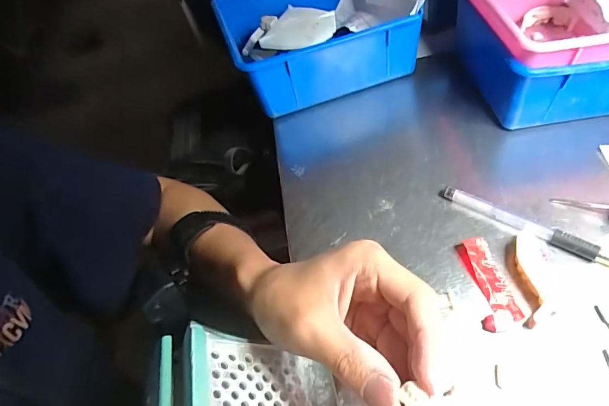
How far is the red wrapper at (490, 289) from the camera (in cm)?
27.1
